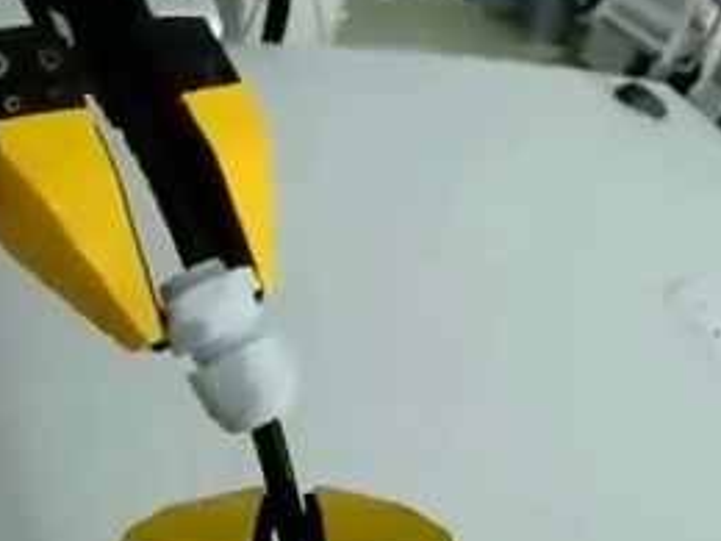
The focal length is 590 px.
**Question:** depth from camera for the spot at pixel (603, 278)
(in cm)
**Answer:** 48.5 cm

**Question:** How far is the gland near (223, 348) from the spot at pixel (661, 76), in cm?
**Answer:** 314.7 cm

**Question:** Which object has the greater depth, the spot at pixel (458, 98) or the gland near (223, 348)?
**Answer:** The spot at pixel (458, 98)

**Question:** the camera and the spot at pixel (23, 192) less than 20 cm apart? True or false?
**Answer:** True

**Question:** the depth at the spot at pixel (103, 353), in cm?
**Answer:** 29.7 cm

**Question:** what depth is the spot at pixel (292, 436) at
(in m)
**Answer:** 0.300 m

